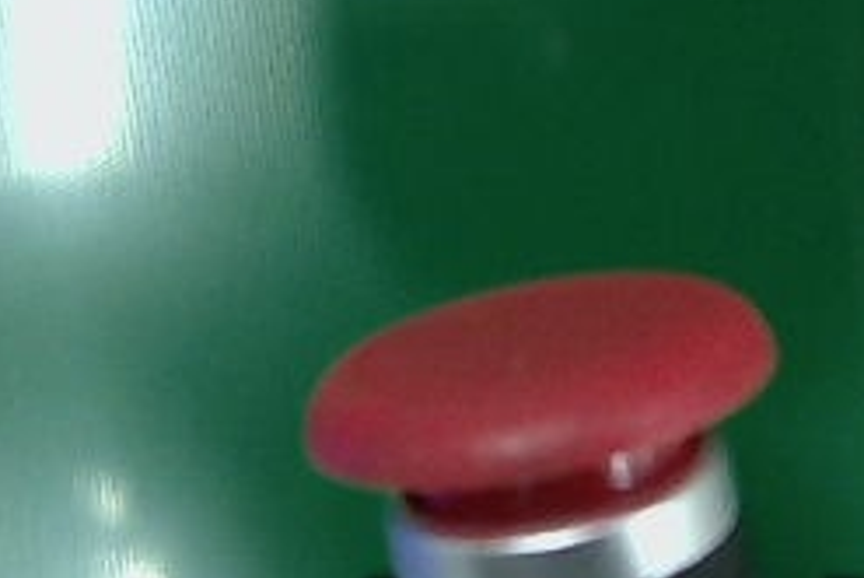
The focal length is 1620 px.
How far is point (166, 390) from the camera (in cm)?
22.1
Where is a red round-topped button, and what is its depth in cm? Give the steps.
Location: (522, 390)
Edges: (310, 434), (774, 350)
Size in the image = sqrt((774 - 310)^2 + (434 - 350)^2) = 472 px
Real size ≈ 4.5 cm
Depth = focal length * real size / size in the image = 1620 * 4.5 / 472 = 15.4 cm
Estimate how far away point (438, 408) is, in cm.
14.3
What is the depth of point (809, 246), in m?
0.221
